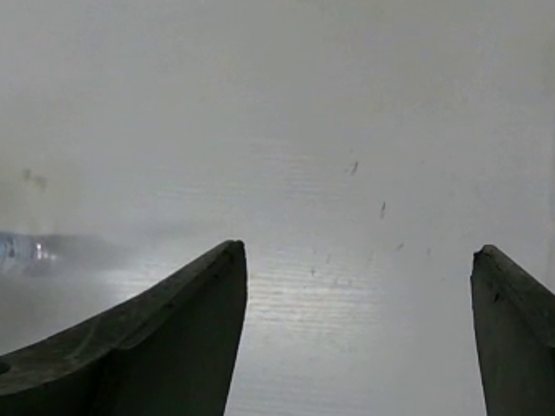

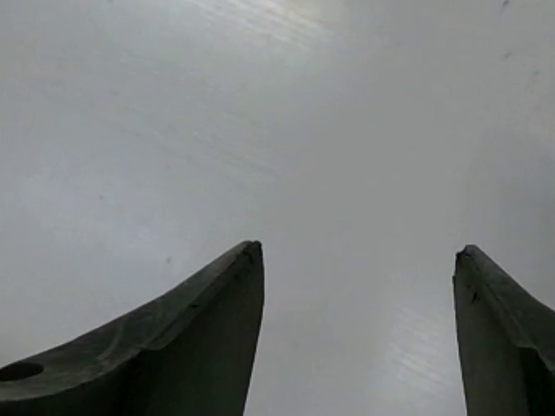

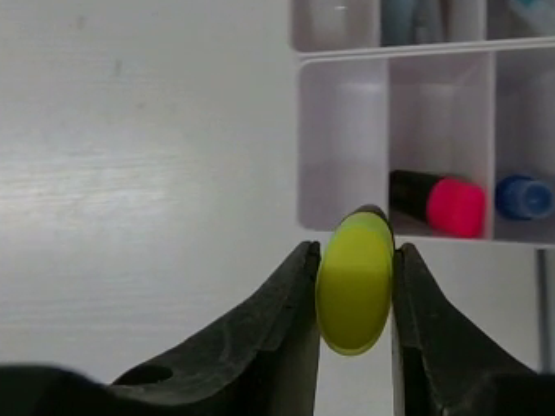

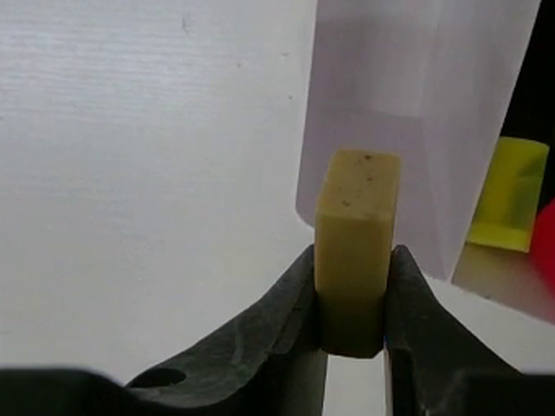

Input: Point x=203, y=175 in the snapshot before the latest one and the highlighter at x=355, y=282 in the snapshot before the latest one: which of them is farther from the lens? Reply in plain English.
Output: It's point x=203, y=175 in the snapshot before the latest one.
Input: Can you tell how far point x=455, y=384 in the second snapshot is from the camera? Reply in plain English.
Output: That's 41.1 centimetres.
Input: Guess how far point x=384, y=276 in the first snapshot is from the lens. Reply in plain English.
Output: Roughly 43.7 centimetres.
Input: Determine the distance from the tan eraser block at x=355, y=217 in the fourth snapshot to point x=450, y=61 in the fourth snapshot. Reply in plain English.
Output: It's about 11.2 centimetres.
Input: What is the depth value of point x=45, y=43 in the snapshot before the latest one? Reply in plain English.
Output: Somewhere near 43.0 centimetres.
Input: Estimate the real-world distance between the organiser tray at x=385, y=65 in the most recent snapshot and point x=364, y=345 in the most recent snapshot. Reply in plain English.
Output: Straight line: 13.7 centimetres.
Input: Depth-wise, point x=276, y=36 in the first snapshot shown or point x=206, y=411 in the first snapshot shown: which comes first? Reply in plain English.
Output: Point x=206, y=411 in the first snapshot shown is in front.
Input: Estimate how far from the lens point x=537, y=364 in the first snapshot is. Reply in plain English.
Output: Somewhere near 8.3 centimetres.
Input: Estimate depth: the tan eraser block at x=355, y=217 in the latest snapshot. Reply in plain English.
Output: Close to 11.2 centimetres.
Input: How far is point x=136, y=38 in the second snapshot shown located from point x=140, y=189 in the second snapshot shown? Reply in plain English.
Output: Close to 9.6 centimetres.
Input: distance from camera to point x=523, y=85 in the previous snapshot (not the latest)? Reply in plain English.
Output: It's 35.3 centimetres away.
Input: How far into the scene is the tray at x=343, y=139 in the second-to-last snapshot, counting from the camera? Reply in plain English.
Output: That's 41.0 centimetres.
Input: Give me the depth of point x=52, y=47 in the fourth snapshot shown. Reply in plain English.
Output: Close to 24.8 centimetres.
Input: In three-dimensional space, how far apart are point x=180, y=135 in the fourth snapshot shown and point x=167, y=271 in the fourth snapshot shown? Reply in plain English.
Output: That's roughly 7.9 centimetres.
